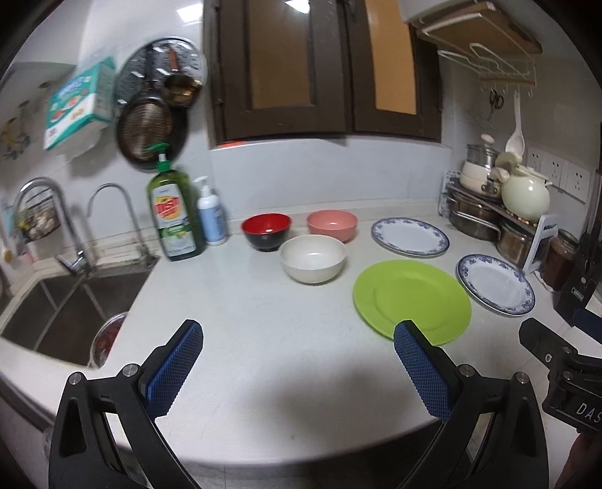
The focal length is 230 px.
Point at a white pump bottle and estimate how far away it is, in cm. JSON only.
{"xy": [211, 215], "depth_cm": 51.8}
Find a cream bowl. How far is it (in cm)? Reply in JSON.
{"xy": [313, 258], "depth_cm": 46.5}
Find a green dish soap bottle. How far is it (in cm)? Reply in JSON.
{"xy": [173, 214], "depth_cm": 45.2}
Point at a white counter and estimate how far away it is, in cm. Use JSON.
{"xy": [233, 308], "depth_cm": 36.9}
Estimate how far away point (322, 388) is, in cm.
24.0
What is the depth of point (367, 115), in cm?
55.4
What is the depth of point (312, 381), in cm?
24.9
